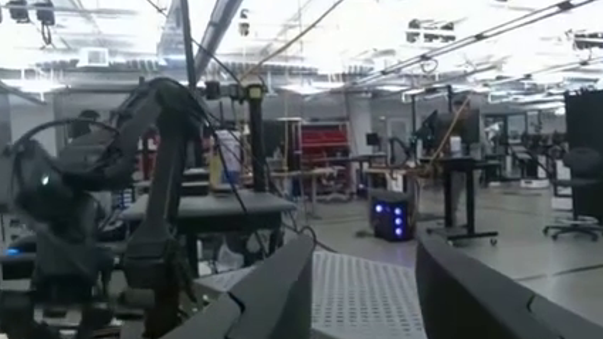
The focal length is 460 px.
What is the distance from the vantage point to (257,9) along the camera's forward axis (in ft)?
17.450

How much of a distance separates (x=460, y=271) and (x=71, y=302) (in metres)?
0.477

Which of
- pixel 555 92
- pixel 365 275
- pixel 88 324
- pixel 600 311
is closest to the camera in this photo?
pixel 88 324

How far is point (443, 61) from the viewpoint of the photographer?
18.656 ft

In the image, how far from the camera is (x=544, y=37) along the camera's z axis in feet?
18.649

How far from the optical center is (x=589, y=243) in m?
4.388

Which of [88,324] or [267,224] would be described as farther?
[267,224]

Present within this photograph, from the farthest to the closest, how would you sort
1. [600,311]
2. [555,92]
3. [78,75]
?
[555,92]
[78,75]
[600,311]

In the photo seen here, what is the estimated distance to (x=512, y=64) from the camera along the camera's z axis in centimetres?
572.9

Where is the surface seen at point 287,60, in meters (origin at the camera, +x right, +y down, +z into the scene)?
(-0.159, -1.291, 5.508)

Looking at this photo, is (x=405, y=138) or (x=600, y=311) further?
(x=405, y=138)

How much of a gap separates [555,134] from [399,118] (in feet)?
6.472

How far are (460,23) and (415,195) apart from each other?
2.305m

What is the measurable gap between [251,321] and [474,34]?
6160mm

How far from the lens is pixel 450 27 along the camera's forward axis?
562.3 centimetres

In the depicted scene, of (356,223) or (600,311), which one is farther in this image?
(356,223)

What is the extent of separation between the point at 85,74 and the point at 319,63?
2.673 m

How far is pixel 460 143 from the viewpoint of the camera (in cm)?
465.0

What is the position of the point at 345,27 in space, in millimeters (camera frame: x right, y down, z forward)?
(530, -1683, 5489)

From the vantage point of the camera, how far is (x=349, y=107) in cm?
561.7

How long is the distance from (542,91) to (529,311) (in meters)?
6.610

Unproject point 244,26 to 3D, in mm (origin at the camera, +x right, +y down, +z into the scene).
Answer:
(-644, -1645, 5368)

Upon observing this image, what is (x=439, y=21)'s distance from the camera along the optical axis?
5.592 metres
